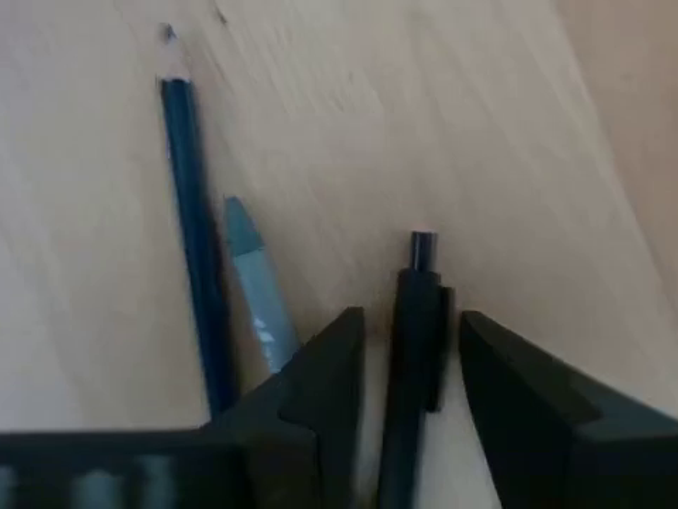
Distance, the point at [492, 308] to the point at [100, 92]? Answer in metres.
It comes to 0.104 metres.
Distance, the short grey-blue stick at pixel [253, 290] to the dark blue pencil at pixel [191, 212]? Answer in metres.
It comes to 0.022 metres.
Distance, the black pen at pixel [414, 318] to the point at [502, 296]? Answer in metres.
It comes to 0.023 metres.
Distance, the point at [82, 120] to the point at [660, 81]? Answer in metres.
It comes to 0.135 metres.
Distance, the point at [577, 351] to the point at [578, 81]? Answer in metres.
It comes to 0.064 metres.
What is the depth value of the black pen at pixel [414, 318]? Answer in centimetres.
About 10.2 centimetres.
